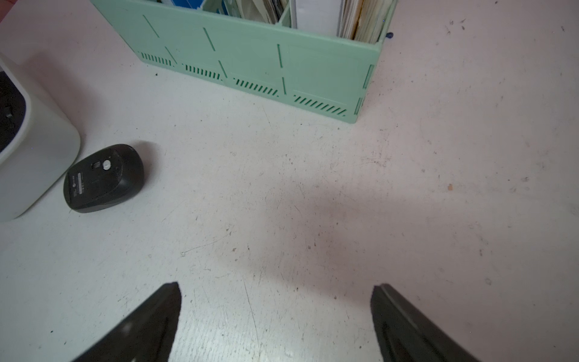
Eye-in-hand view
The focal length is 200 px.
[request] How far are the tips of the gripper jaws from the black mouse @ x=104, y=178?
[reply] 233 mm from the fingertips.
